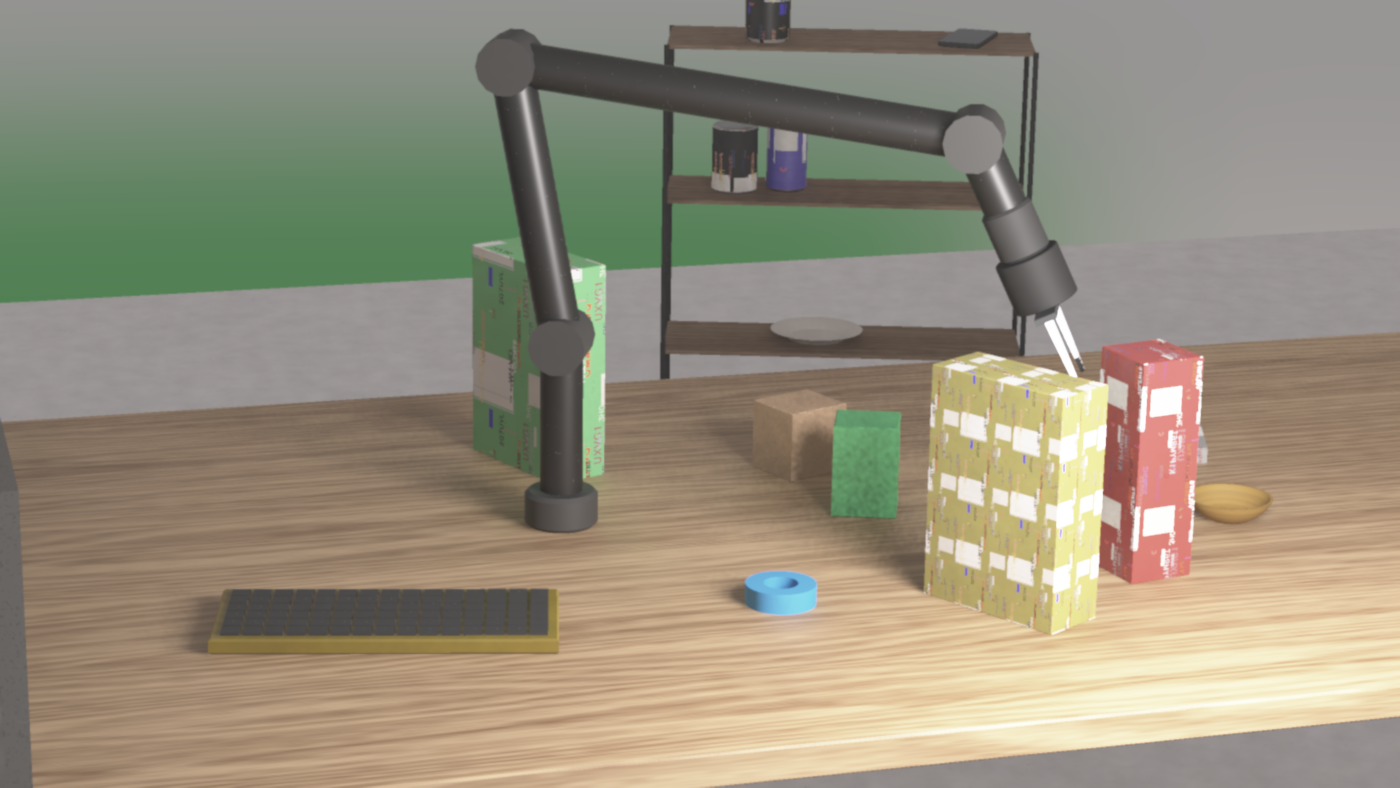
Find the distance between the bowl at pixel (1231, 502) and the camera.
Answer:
About 3.06 m.
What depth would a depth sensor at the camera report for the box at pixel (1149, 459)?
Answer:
About 2.82 m.
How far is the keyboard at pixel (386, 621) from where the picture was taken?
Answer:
About 2.67 m.
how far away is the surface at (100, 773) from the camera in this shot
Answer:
About 2.39 m.
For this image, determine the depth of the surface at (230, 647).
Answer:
About 2.63 m.
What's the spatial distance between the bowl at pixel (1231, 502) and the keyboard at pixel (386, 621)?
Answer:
About 0.90 m.
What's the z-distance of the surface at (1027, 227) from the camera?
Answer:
About 2.82 m.
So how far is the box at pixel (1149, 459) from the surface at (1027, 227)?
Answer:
About 0.24 m.
